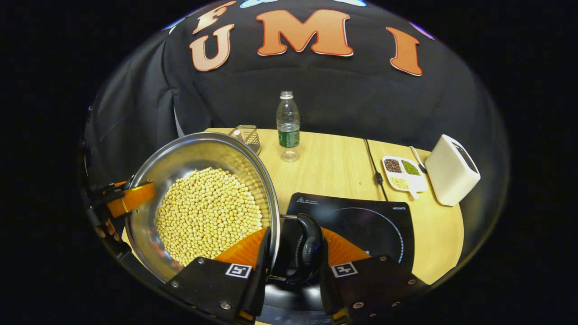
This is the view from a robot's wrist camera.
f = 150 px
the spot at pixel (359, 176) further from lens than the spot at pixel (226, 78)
No.
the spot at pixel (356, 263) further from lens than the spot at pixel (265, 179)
No.
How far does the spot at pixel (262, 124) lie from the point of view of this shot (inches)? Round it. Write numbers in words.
Twenty-eight inches.
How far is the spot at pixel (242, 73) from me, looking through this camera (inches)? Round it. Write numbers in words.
Twenty inches.
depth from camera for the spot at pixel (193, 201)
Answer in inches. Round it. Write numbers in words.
Eight inches.
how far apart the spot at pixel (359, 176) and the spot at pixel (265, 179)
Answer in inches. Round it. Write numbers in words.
Fourteen inches.
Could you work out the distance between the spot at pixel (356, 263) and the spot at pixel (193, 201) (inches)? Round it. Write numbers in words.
Ten inches.
